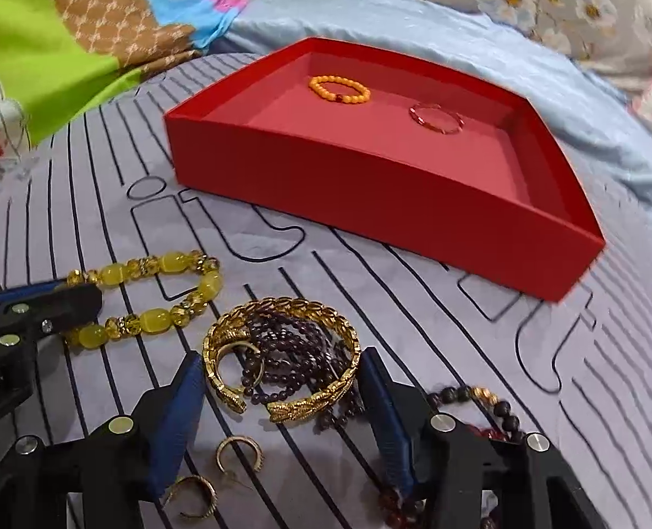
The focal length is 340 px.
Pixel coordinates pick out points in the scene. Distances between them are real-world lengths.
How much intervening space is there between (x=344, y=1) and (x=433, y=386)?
937mm

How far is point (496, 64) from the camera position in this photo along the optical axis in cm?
44.2

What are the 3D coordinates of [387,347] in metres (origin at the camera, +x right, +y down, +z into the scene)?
(0.027, 0.035, 0.141)

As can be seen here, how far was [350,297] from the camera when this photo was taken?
0.15 m

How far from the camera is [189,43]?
1.337ft

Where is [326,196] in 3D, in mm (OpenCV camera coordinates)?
(1, -33, 165)

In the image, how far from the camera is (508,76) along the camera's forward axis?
39.9 cm

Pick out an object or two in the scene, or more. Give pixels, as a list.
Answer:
- gold bangle (280,360)
- dark bead bracelet (480,408)

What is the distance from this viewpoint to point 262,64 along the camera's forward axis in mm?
237

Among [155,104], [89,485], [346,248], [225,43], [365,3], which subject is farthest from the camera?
[365,3]

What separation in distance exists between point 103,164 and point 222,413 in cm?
20.4

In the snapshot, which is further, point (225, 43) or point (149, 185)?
point (225, 43)

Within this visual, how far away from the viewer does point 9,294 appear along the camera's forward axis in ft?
0.30

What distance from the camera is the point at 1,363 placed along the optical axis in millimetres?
56

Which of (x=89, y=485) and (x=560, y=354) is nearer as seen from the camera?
(x=89, y=485)

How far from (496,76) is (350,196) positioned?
413 millimetres

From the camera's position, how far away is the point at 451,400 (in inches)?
4.87

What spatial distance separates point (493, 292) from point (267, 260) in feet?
0.39
